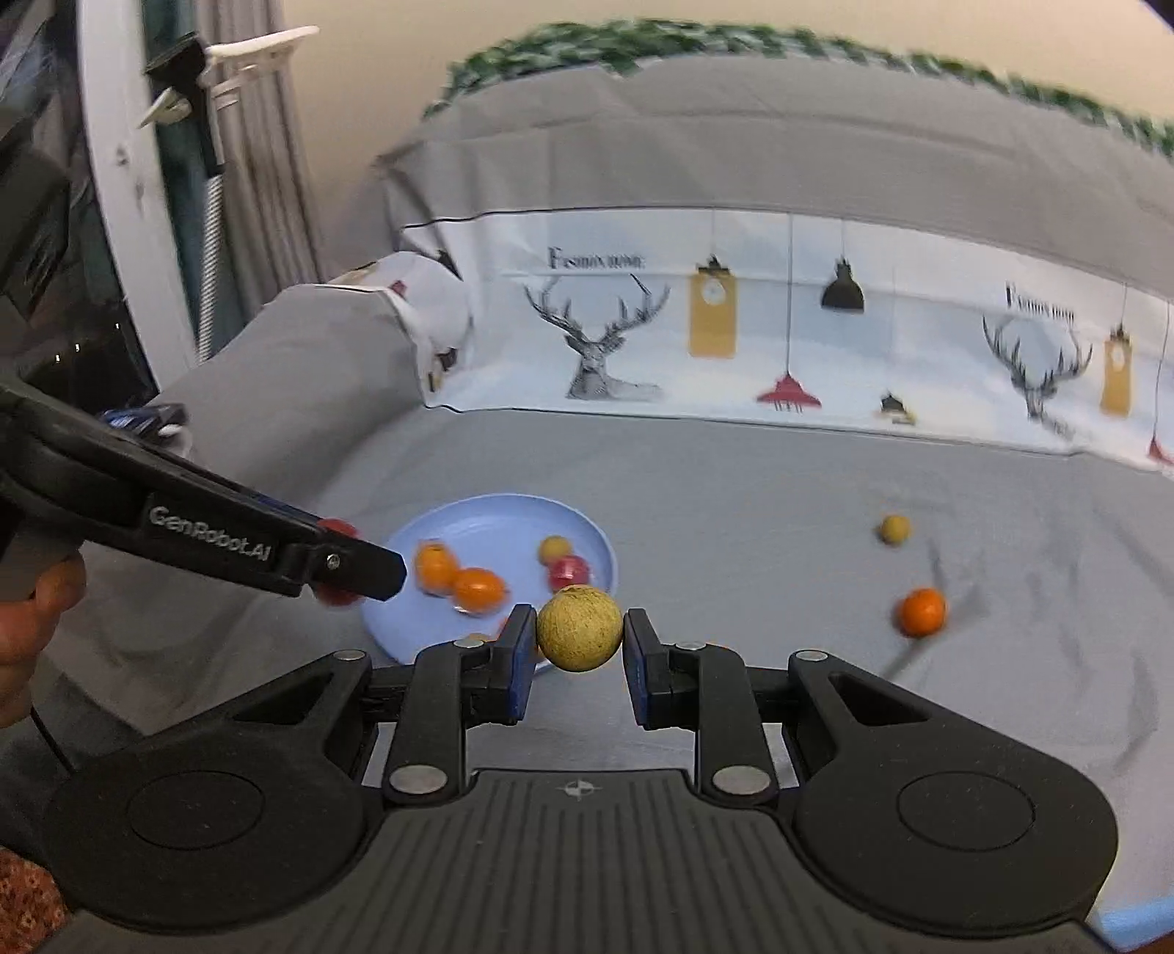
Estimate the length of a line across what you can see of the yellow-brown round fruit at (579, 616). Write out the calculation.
Real size ≈ 2.1 cm
Opposite edges: (579, 585), (579, 671)
Size in pixels = 671 - 585 = 86 px
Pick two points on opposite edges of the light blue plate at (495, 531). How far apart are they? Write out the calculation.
Real size ≈ 19.8 cm
Opposite edges: (361, 608), (597, 526)
Size in pixels = √((597 - 361)² + (608 - 526)²) = 250 px
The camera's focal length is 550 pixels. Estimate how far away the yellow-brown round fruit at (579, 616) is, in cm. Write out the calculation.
Depth = focal length · real size / size in pixels = 550 · 2.1 / 86 = 13.4 cm
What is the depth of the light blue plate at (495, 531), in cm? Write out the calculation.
Depth = focal length · real size / size in pixels = 550 · 19.8 / 250 = 43.6 cm
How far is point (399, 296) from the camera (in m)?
0.606
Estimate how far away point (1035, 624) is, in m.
0.320
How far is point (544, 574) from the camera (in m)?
0.435
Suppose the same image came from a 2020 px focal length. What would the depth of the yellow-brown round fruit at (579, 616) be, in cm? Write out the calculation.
Depth = focal length · real size / size in pixels = 2020 · 2.1 / 86 = 49.3 cm
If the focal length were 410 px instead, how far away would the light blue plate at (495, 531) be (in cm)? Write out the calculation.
Depth = focal length · real size / size in pixels = 410 · 19.8 / 250 = 32.5 cm
